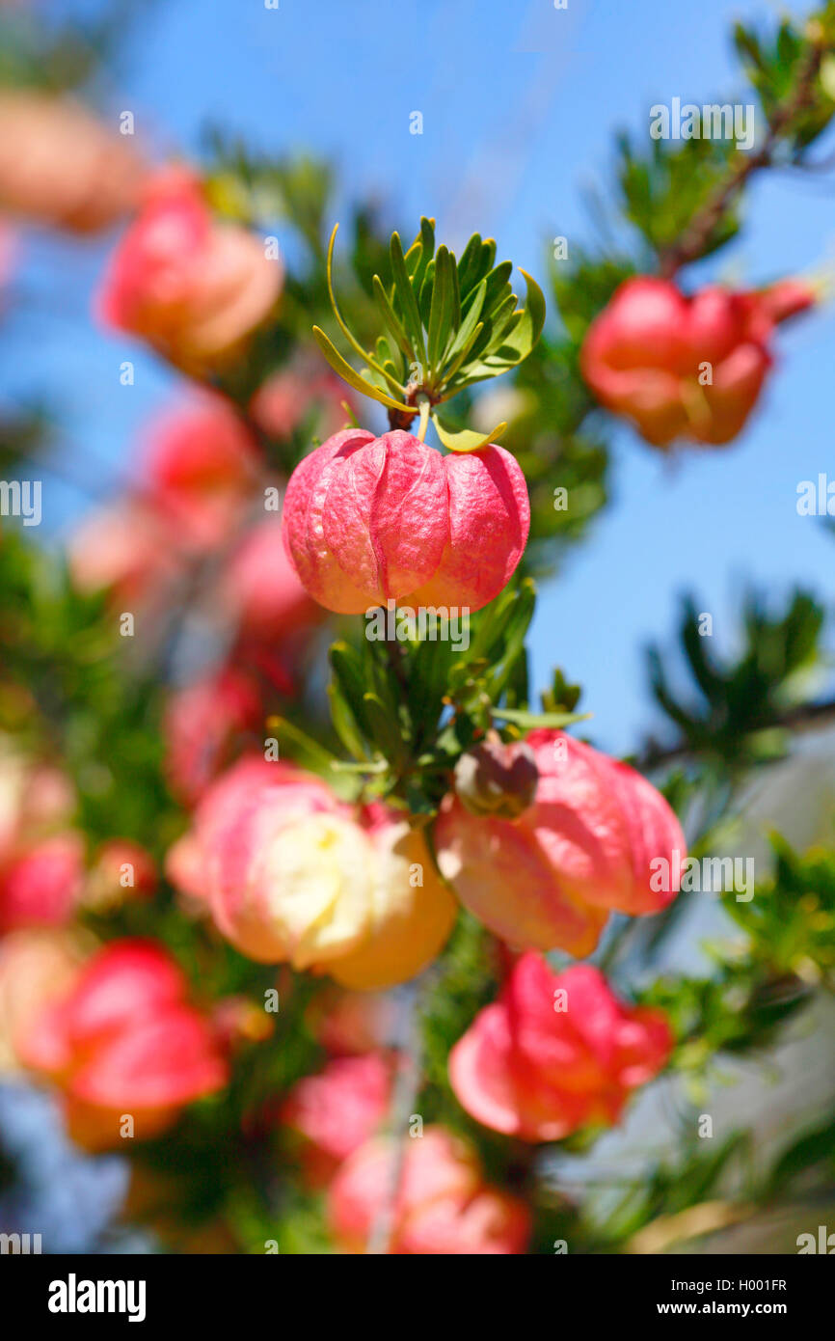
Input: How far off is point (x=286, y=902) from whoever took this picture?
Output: 171 mm
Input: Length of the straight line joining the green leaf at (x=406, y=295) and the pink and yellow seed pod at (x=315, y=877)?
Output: 67 mm
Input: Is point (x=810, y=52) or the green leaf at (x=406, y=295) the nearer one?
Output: the green leaf at (x=406, y=295)
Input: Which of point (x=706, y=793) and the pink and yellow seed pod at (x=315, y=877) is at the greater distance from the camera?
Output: point (x=706, y=793)
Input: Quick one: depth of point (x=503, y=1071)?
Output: 194 mm
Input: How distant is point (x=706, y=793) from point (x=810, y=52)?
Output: 113 mm
